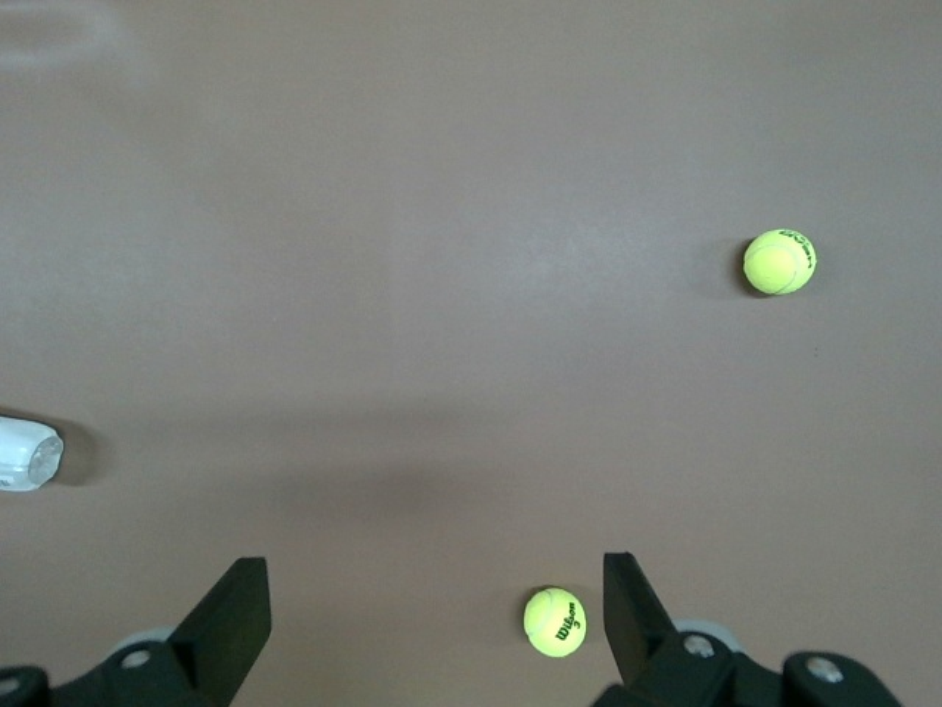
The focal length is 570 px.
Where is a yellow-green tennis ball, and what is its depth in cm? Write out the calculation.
Position in the image: (780, 261)
Edge pixels: (780, 230), (780, 293)
Size in pixels = 293 - 230 = 63 px
True size ≈ 6.4 cm
Depth = focal length × true size / size in pixels = 570 × 6.4 / 63 = 57.9 cm
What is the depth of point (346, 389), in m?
0.646
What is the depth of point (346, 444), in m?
0.650
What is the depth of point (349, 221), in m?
0.632
